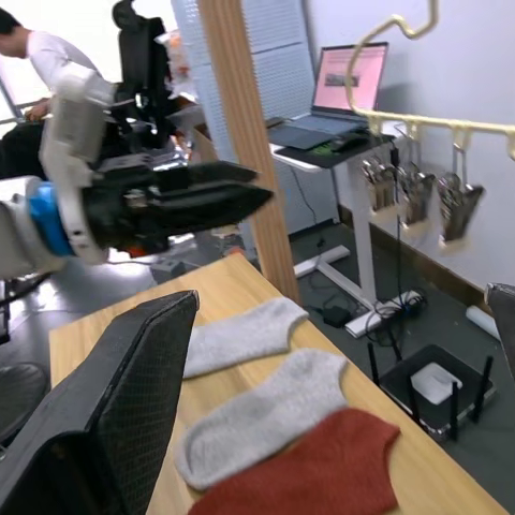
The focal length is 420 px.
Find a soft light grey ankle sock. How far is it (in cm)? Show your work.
Position in the image: (249, 428)
Endpoints: (179, 472), (346, 361)
Size in the image = sqrt((346 - 179)^2 + (472 - 361)^2) = 201 px
Physical size ≈ 18.8 cm
Depth = focal length * physical size / size in the image = 420 * 18.8 / 201 = 39.3 cm
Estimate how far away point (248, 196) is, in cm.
25.1
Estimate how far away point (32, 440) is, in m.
0.06
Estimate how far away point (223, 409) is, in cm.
41.1
